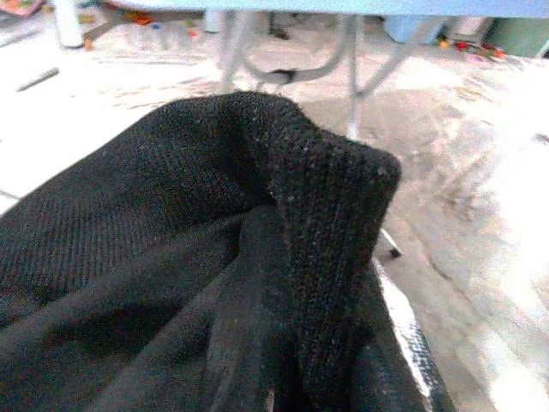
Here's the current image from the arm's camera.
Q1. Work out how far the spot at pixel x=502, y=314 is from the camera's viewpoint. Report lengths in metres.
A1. About 0.913 m.

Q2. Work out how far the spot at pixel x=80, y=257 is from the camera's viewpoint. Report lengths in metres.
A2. About 0.093 m.

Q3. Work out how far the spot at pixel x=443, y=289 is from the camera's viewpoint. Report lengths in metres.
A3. About 0.931 m.

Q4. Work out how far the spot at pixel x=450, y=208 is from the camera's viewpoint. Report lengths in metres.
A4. About 1.138 m.

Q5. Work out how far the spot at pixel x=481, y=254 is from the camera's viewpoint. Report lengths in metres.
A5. About 1.032 m.

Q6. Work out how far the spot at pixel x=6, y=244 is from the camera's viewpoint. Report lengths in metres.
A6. About 0.091 m.

